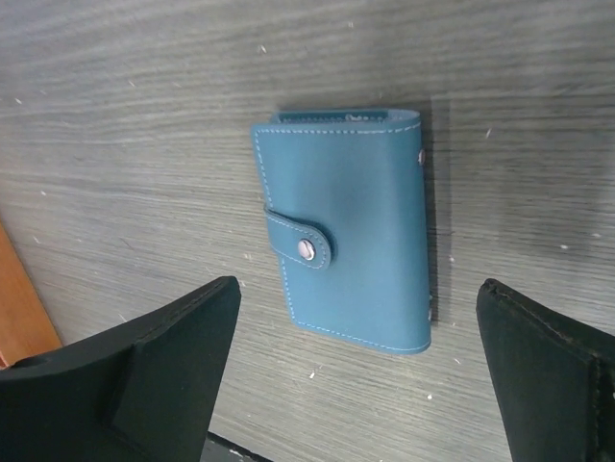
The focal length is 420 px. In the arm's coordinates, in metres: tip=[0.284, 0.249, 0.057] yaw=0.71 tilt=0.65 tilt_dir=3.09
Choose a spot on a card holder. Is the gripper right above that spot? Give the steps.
Card holder: pixel (338, 158)
Where the gripper would land: (384, 258)
Gap right in the image ≈ -0.019 m
Gap up in the image ≈ 0.039 m
Image right, in the arm's axes = (cos(yaw), sin(yaw)) = (cos(0.71), sin(0.71)) = (0.758, 0.652)
Image up, in the arm's axes = (-sin(yaw), cos(yaw)) = (-0.652, 0.758)
Move = gap right × image right + gap up × image up = -0.019 × (0.758, 0.652) + 0.039 × (-0.652, 0.758) = (-0.040, 0.017) m
New position = tip + move = (0.284, 0.249) + (-0.040, 0.017) = (0.244, 0.266) m
Length of the move = √((-0.040)² + 0.017²) = 0.043 m
Lined up (within 0.02 m)? 0.043 ≥ 0.02, so no
